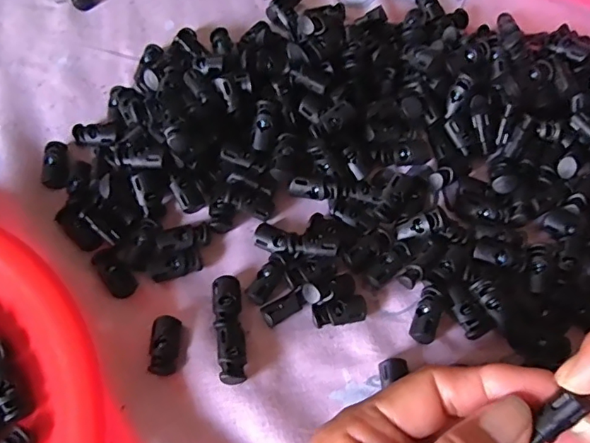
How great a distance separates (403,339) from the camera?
0.250 meters

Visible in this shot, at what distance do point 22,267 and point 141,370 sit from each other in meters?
0.076

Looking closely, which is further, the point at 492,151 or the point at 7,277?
the point at 492,151

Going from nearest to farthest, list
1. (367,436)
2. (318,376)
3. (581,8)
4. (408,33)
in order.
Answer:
(367,436) < (318,376) < (408,33) < (581,8)

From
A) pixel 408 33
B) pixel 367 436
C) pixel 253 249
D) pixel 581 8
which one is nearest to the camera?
pixel 367 436

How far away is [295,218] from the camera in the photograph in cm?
28.5

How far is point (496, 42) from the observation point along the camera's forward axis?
0.300m

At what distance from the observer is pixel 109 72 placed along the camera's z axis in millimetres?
340

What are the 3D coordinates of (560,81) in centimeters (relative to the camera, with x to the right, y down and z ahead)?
(15.3, -8.0, 29.2)

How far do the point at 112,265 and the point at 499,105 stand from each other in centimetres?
23.6

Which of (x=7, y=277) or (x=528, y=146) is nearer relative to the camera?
(x=7, y=277)

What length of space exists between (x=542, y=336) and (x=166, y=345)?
18.3 cm

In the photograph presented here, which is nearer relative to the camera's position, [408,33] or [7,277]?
[7,277]

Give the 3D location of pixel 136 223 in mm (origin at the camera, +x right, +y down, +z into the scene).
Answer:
(-87, 2, 279)

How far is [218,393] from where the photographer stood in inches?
9.32

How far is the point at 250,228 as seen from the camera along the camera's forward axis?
0.928 feet

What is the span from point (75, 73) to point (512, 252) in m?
0.290

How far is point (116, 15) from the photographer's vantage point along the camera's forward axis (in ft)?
1.193

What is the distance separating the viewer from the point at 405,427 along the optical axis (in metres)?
0.181

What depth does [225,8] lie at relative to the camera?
1.200 feet

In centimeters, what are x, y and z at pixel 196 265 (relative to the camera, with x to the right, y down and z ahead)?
(-5.2, 2.4, 26.9)

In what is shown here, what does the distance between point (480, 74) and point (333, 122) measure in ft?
0.297

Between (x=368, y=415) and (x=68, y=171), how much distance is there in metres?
0.216
